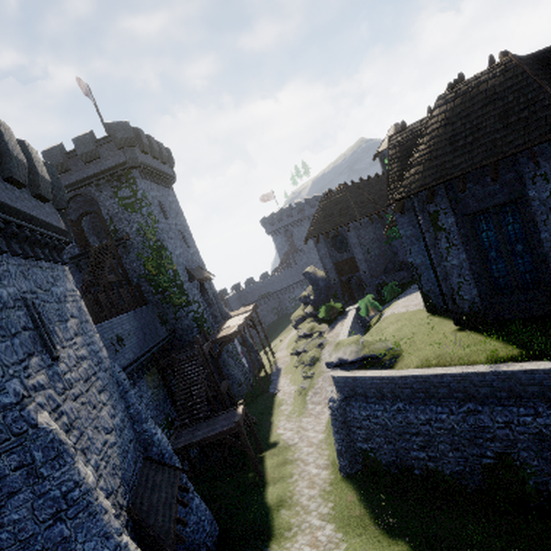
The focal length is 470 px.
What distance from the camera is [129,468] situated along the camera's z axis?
15.2m

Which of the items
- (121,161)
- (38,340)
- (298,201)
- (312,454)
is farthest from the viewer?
(298,201)

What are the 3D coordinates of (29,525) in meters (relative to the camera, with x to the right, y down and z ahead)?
(-5.15, 5.28, 9.58)

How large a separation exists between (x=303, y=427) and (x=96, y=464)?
16200 millimetres

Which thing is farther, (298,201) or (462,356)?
(298,201)

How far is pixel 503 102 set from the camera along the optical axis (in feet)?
54.1

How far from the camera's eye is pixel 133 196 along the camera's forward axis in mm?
36784

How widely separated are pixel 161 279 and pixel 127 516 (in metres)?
25.2

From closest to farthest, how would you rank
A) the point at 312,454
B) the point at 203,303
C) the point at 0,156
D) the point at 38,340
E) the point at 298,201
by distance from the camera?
the point at 38,340, the point at 0,156, the point at 312,454, the point at 203,303, the point at 298,201

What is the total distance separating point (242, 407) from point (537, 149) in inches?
713

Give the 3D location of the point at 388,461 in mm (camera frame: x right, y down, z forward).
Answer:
(4391, 7224, 17155)

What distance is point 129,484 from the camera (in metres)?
14.5

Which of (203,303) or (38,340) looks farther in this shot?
(203,303)

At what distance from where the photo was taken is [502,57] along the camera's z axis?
1725cm

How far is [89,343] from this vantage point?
57.0 feet

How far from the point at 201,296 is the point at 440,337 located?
28.1 metres

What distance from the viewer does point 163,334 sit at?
34214 millimetres

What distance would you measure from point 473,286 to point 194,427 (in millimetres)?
15944

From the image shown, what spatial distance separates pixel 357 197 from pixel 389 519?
1235 inches

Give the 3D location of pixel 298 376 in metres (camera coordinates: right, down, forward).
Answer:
(1.83, 8.05, 35.82)

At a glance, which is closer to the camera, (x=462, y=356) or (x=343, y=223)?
(x=462, y=356)

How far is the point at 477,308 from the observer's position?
60.0 ft

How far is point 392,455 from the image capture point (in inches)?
667
